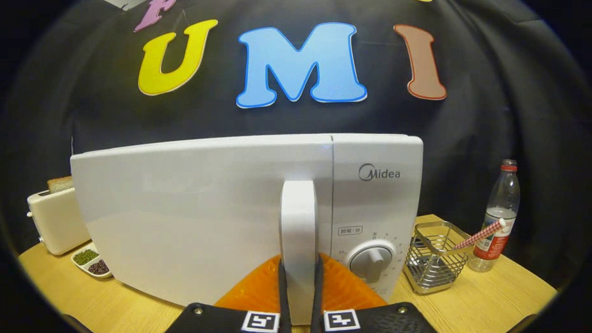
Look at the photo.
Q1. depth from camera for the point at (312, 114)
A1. Depth: 49.1 centimeters.

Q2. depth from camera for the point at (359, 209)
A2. Depth: 13.8 centimeters.

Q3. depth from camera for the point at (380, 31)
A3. Depth: 45.0 centimeters.

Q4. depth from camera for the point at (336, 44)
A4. Depth: 46.3 centimeters.

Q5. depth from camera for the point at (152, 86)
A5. Depth: 51.3 centimeters.

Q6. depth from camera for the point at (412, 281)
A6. Depth: 22.5 centimeters.

